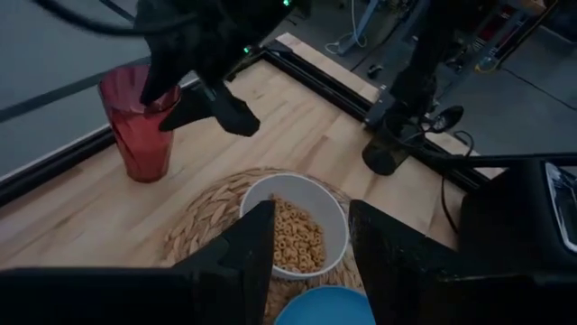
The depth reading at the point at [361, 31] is 117 inches.
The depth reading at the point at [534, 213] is 17 inches.
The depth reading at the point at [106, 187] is 16 inches.
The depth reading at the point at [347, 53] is 114 inches.
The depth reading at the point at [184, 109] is 12 inches.
